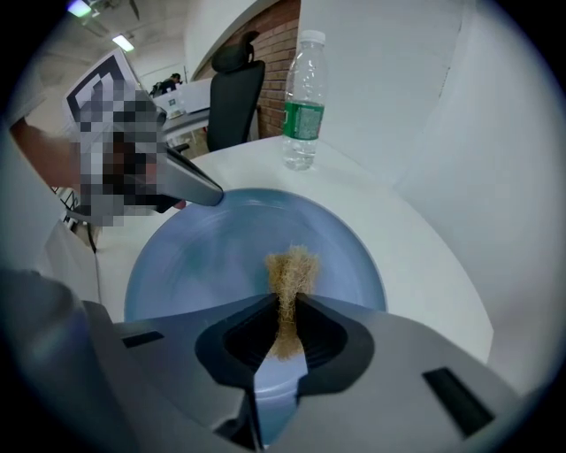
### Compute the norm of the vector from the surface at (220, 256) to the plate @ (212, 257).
0.010 m.

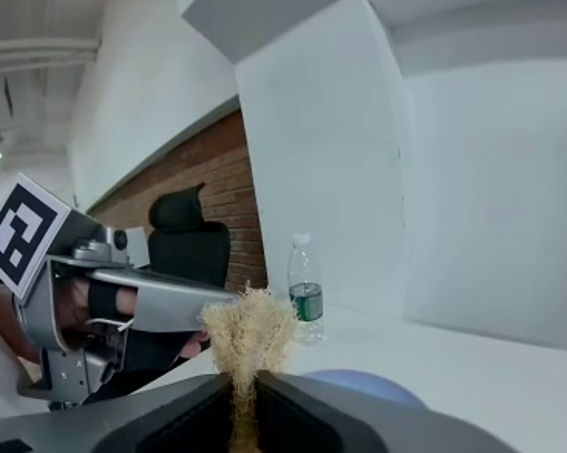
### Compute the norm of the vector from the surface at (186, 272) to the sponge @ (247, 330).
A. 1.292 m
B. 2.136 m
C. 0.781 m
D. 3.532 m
C. 0.781 m

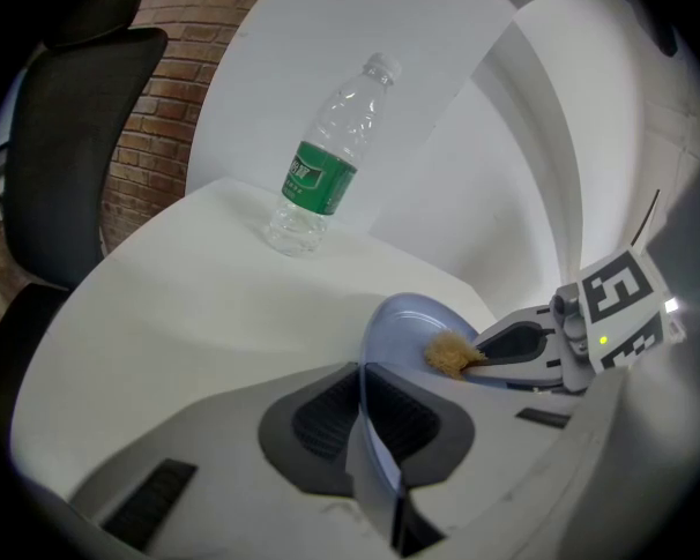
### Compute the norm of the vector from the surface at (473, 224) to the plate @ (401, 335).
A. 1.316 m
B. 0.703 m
B. 0.703 m

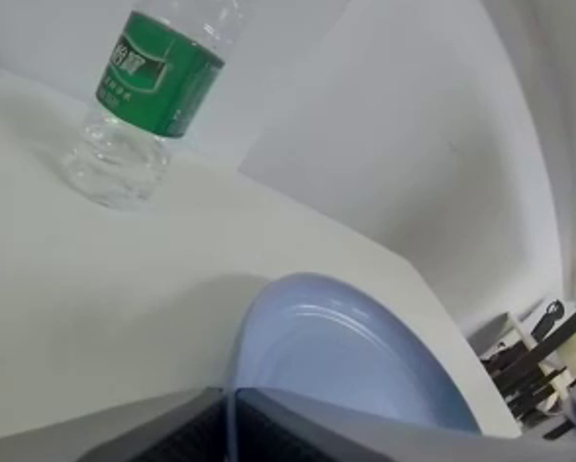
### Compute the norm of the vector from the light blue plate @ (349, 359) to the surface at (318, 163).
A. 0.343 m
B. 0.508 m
B. 0.508 m

